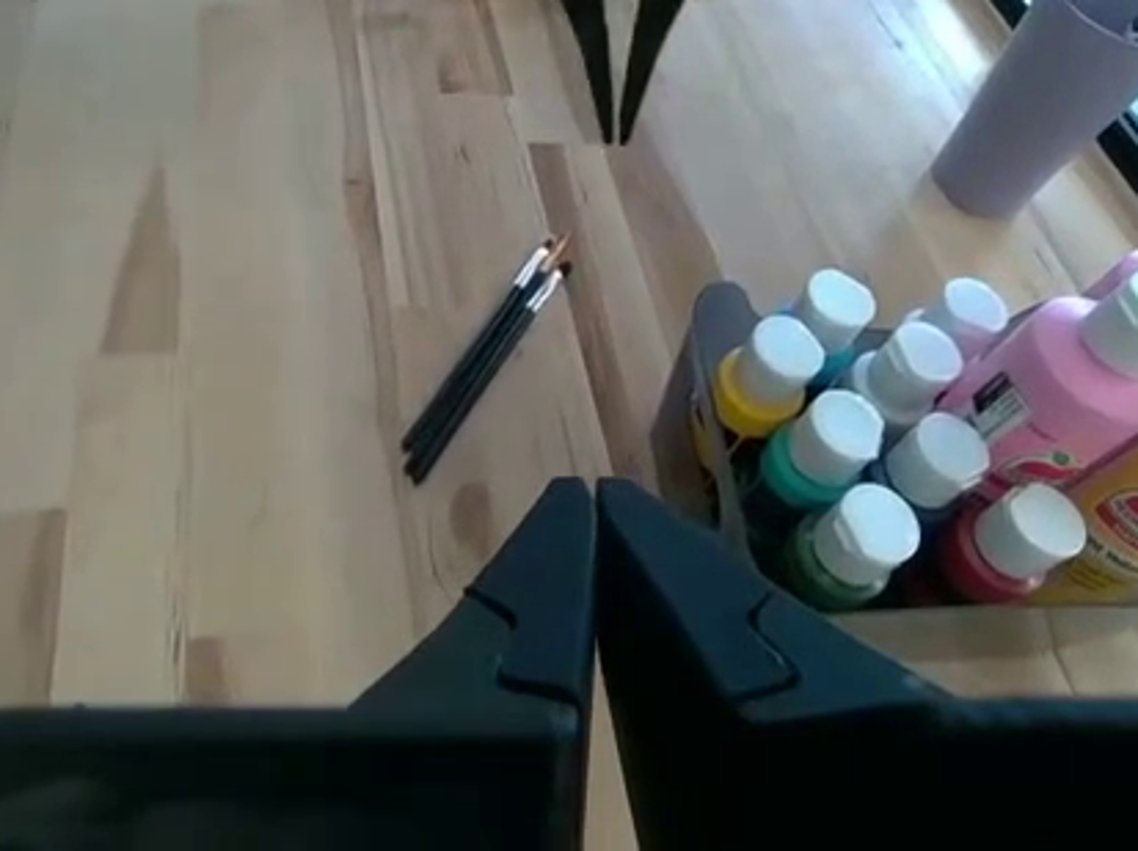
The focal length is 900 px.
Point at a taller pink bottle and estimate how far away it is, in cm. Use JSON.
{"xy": [1062, 395], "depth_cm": 28.1}
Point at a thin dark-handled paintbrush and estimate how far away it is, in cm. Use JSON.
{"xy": [436, 439], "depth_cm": 38.1}
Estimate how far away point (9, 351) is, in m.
0.372
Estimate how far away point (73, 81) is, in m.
0.465
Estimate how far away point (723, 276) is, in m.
0.470
